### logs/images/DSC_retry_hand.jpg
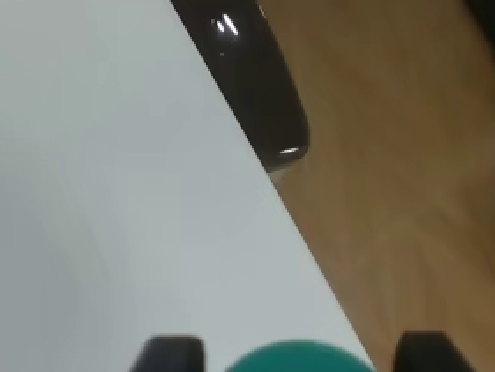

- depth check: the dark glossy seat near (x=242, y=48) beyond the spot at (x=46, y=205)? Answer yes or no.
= yes
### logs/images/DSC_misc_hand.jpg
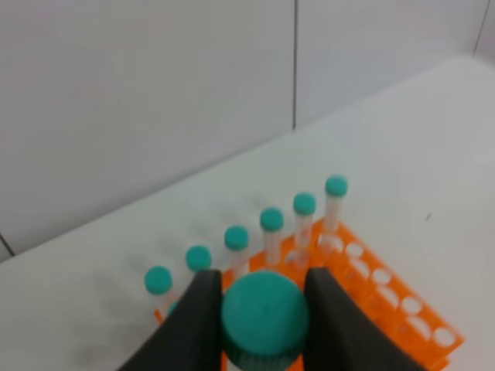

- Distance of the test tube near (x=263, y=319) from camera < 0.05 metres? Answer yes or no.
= no
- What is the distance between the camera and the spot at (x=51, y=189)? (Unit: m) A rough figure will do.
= 0.5
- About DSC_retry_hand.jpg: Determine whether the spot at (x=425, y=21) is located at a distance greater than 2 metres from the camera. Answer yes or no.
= yes
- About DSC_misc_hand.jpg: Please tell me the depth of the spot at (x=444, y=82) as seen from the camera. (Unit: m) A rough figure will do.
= 0.8
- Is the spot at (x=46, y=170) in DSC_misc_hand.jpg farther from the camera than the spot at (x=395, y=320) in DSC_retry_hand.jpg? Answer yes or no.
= no
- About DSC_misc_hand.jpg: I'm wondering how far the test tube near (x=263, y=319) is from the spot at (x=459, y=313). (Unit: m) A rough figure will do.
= 0.4
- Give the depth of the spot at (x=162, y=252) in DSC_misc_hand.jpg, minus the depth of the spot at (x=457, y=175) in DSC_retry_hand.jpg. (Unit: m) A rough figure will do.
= -2.2
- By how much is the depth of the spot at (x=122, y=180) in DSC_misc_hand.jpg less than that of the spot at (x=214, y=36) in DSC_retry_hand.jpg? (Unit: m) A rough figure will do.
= 0.6
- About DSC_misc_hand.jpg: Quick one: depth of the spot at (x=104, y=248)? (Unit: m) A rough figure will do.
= 0.6
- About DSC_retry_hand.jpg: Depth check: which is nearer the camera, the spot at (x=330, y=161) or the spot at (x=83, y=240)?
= spot at (x=83, y=240)
